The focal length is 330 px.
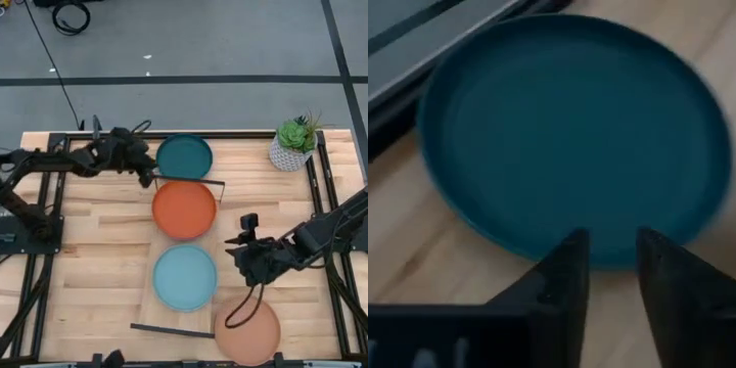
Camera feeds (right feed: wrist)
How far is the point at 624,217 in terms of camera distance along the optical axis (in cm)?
18.9

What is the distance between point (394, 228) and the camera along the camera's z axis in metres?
0.18

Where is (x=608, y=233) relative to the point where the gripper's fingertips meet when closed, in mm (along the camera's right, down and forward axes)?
(10, 8, 76)

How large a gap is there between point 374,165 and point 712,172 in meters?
0.20

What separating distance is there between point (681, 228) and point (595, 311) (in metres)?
0.07

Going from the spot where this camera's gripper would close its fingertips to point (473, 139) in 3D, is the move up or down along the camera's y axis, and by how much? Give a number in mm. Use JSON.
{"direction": "up", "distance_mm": 46}

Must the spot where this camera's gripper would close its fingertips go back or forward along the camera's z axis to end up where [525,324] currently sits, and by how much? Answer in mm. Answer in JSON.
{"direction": "back", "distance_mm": 73}

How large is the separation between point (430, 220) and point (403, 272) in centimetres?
2.9

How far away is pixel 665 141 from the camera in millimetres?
217

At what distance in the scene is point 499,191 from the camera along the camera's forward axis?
18.6cm

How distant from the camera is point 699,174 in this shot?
205 millimetres

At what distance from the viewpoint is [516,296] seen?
0.207 feet

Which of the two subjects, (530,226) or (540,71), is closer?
(530,226)

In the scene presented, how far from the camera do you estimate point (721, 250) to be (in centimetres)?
19.0

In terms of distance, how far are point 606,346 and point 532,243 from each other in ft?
0.21

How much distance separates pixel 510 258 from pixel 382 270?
6.1cm

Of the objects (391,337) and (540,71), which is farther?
(540,71)

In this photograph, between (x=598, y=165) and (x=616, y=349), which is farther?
(x=598, y=165)

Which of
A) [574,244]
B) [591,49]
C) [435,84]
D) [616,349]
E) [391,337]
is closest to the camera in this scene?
[391,337]

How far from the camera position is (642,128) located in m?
0.22

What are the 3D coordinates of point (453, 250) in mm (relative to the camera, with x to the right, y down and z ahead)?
(-50, 34, 177)

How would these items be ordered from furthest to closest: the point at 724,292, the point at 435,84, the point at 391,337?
the point at 435,84
the point at 724,292
the point at 391,337

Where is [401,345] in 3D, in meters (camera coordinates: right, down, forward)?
(-0.016, 0.017, 0.036)

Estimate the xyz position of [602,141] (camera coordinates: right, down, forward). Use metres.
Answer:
(0.033, -0.027, 0.213)

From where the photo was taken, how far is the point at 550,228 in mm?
181

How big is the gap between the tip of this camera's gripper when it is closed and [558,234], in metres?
0.07

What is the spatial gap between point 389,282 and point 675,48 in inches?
10.55
